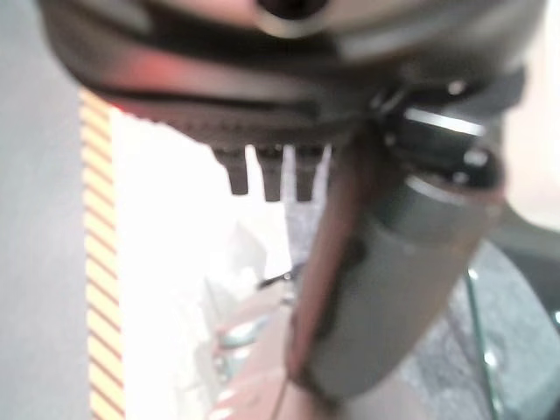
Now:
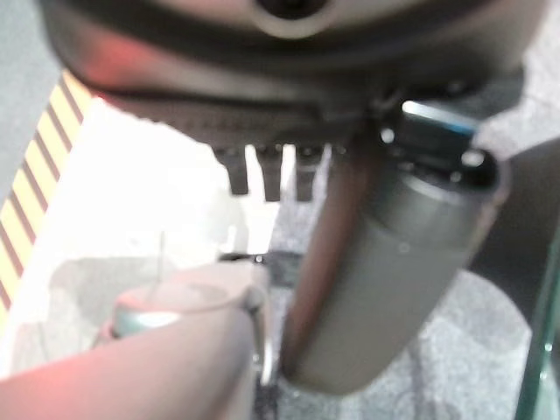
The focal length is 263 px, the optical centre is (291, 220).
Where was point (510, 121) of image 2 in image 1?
hidden
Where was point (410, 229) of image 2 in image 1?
on the gripper
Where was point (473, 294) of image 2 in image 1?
hidden
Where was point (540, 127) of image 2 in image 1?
hidden
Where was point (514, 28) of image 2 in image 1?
on the gripper
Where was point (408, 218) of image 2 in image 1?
on the gripper
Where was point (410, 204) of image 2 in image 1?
on the gripper
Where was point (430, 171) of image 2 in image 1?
on the gripper
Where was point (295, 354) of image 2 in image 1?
on the gripper
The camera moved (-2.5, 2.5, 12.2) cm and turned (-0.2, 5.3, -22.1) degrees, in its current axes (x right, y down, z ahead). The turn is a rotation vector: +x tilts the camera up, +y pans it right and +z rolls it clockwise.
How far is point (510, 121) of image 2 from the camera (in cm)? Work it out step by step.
Match in image 1: hidden, so can't triangulate
Depth ≈ 60.1 cm
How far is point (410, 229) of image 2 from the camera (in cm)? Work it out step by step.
Match in image 1: it moves with the camera, so can't triangulate
Depth ≈ 4.9 cm
